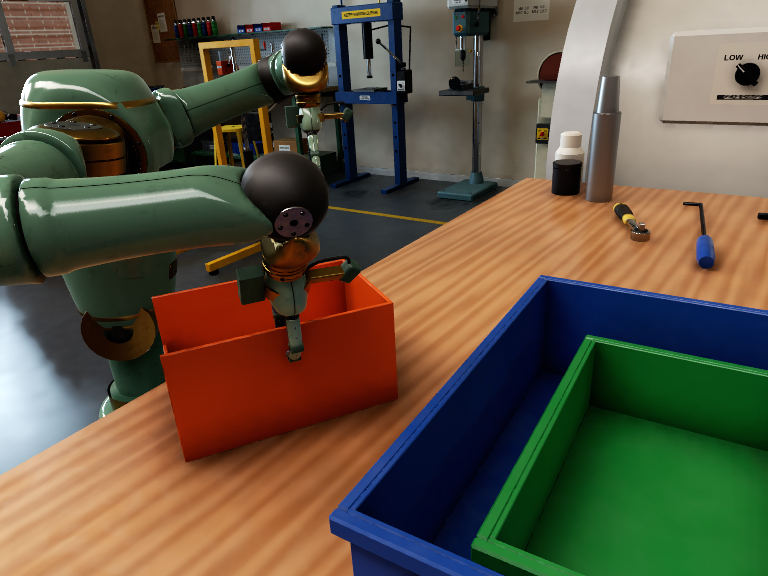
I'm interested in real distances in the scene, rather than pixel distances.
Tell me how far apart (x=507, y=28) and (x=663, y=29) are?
357.6 cm

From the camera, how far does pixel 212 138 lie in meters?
6.73

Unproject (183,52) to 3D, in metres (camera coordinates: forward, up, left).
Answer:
(6.965, 2.917, 2.483)

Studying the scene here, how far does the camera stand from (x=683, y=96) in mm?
1421

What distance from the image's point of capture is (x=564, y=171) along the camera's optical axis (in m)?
1.36

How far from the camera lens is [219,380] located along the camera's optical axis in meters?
0.53

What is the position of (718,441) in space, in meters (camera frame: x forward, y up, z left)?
(0.527, -0.144, -0.314)

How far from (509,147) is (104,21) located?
519.4cm

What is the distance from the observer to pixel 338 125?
5.98m

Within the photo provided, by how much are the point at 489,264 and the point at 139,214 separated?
71.1 cm

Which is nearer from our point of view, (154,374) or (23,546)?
(23,546)

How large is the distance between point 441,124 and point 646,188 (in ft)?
13.75

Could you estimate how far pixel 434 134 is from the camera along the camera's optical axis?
5.46 metres

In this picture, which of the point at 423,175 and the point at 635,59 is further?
the point at 423,175

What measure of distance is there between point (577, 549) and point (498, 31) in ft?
16.48

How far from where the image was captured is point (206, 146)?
6.59m

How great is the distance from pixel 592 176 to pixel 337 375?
0.95 metres

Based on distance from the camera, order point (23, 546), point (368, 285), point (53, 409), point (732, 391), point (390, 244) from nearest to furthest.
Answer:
point (23, 546), point (732, 391), point (368, 285), point (53, 409), point (390, 244)

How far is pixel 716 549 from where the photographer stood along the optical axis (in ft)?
1.38

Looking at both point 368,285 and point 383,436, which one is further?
point 368,285

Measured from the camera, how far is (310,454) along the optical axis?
55.3 cm

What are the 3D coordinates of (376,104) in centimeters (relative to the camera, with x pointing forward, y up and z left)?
(571.3, 186.4, 7.6)

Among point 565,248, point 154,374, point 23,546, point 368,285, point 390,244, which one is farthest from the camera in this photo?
point 390,244
